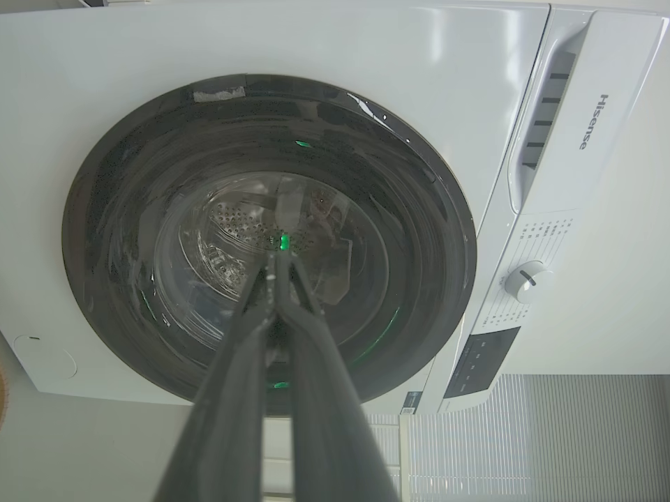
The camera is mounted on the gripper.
The real-world width of the control dial is close to 5.6cm.
